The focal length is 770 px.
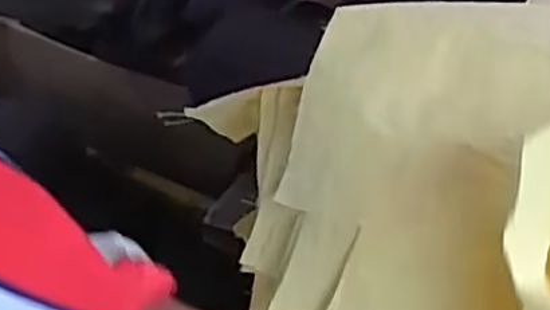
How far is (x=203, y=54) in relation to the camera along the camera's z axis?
1.08 meters

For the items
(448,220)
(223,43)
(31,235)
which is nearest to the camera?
(31,235)

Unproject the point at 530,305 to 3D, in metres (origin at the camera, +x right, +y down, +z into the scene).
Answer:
(0.088, 0.052, 0.263)

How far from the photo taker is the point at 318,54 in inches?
15.13

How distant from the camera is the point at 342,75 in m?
0.38

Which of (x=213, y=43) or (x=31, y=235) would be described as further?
(x=213, y=43)

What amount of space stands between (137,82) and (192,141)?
0.407 ft

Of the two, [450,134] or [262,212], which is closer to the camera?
[450,134]

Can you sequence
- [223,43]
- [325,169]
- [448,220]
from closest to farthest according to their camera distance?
[448,220], [325,169], [223,43]

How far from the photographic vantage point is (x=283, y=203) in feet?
1.23

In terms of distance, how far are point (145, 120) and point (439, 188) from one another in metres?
0.88

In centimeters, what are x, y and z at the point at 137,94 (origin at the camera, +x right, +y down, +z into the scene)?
(-19.8, -9.1, 118.5)

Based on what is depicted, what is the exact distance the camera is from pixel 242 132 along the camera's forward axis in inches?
19.30

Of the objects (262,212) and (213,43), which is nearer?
(262,212)

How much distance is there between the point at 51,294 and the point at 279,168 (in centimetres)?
15.4

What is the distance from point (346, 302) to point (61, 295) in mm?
122

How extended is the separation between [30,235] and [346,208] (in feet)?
0.48

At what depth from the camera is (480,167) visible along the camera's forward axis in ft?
1.10

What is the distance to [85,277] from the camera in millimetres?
262

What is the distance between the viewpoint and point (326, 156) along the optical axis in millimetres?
368

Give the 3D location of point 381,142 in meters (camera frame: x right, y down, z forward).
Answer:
(0.049, -0.005, 0.355)

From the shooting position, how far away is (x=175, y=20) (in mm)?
1100

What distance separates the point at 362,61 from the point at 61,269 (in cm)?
18.2
